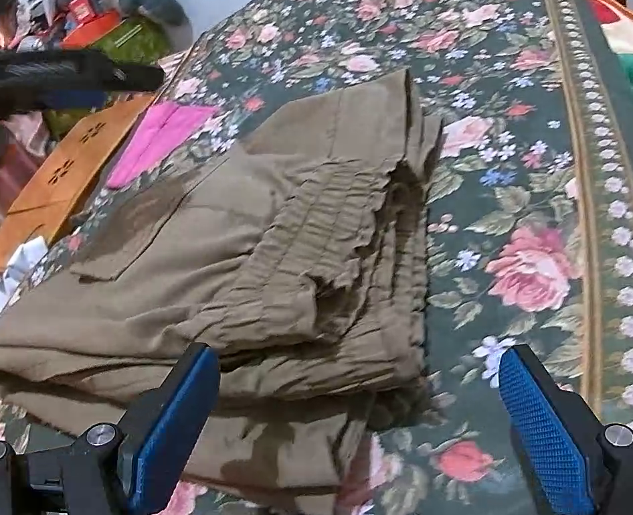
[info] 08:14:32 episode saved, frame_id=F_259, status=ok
Q1. what depth is the bedspread at column 517, row 176 at
Roughly is fine. Reply in plain English.
A1. The bedspread at column 517, row 176 has a depth from the camera of 26cm.

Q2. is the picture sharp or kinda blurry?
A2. a bit soft, but clear enough

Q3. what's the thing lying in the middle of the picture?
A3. folded brown pants or shorts

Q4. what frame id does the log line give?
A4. F_259

Q5. How far is the bedspread at column 517, row 176 away from the point at column 491, row 41? Roughly is fine. Reply in plain English.
A5. The direct distance between the bedspread at column 517, row 176 and the point at column 491, row 41 works out to 26cm.

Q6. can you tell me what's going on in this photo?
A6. a gripper with blue-padded fingers is over a folded brown garment with an elastic waistband, lying on a dark green floral cloth with some clutter in the top left corner.

Q7. I want to know how far the point at column 607, row 259 is from the point at column 551, row 292. Roughly is fine. Reply in plain English.
A7. Between the point at column 607, row 259 and the point at column 551, row 292, the distance is 4cm.

Q8. From the camera's point of view, is the point at column 288, row 122 or the point at column 71, row 18 farther away? Reply in plain English.
A8. From the camera's viewpoint, the farther of the point at column 71, row 18 and the point at column 288, row 122 is the point at column 71, row 18.

